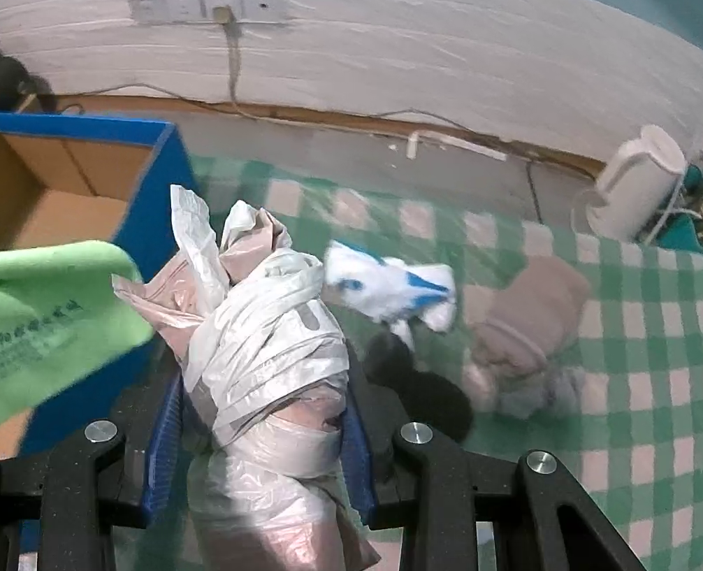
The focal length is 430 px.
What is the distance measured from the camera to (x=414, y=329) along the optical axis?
13.46 inches

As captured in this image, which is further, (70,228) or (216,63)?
(216,63)

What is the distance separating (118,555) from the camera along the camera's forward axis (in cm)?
22.5

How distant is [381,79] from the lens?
0.826m

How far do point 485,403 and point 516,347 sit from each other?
2.40 inches

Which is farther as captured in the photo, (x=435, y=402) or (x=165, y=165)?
(x=435, y=402)

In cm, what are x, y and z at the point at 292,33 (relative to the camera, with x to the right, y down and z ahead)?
(-9.8, -49.7, 74.8)

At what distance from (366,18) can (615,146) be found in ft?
2.138

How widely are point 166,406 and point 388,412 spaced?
1.88 inches

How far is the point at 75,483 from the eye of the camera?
0.185 feet

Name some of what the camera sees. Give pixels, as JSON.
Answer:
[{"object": "green-white checked plastic cloth", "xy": [647, 351]}]

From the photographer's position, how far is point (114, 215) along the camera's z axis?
0.360 metres

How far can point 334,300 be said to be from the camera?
0.340m

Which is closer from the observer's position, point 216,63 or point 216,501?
point 216,501

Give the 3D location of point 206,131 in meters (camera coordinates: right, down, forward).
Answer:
(-0.329, -0.357, 0.914)

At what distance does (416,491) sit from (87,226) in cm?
39.5

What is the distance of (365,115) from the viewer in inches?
36.25

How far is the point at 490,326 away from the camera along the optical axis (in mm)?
303
